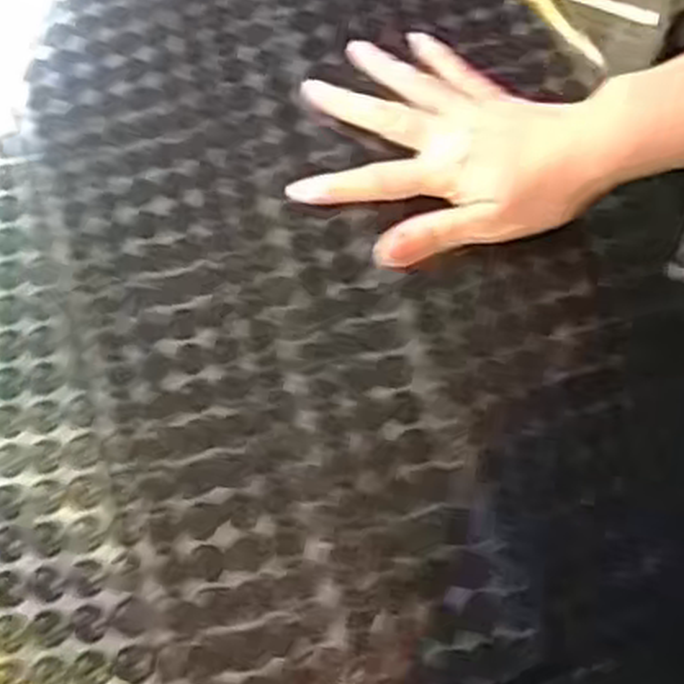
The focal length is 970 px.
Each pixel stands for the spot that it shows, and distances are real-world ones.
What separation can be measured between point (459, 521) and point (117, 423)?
0.569 feet

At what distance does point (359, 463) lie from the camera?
47.3 centimetres

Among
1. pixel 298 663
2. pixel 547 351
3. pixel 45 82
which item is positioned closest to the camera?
pixel 298 663

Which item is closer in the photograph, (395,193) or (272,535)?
(272,535)

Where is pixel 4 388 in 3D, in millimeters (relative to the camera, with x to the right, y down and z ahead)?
(-172, 23, 490)

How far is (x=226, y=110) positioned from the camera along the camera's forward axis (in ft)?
1.805

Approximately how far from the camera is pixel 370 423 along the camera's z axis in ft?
1.578

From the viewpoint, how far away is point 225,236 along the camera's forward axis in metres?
0.522

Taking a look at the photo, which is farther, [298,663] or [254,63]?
[254,63]

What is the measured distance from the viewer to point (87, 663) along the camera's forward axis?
442 mm

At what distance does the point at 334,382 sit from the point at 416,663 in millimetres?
136

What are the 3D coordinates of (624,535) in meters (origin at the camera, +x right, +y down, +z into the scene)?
(0.141, 0.096, 0.497)

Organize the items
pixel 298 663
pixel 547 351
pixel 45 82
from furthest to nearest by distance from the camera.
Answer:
pixel 45 82, pixel 547 351, pixel 298 663

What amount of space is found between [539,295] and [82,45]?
305 millimetres

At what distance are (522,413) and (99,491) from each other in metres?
0.211

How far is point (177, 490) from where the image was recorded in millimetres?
470

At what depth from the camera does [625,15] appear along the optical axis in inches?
22.30

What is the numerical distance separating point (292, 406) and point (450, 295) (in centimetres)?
10.2

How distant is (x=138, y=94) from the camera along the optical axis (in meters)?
0.555

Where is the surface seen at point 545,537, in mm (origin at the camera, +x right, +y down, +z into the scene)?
(98, 94, 478)

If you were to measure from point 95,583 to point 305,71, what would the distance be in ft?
1.002

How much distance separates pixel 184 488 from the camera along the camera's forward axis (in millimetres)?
470
